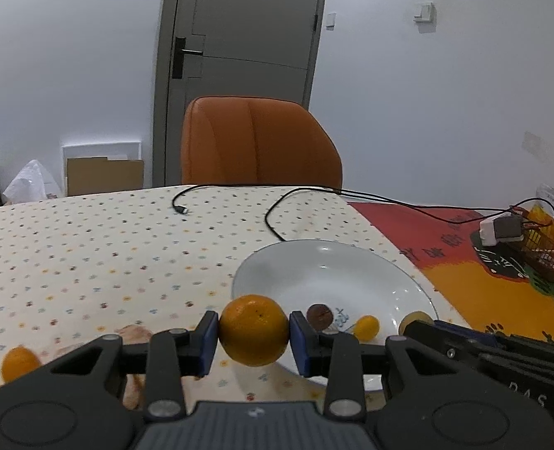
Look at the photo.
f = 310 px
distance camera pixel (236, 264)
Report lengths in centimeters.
About 37.1 centimeters
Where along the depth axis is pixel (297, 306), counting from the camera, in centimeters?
About 31.2 centimeters
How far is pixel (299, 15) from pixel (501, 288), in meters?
About 1.735 meters
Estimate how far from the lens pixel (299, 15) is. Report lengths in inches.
About 59.6 inches
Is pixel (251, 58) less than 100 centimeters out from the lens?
Nope
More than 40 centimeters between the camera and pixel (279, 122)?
Yep
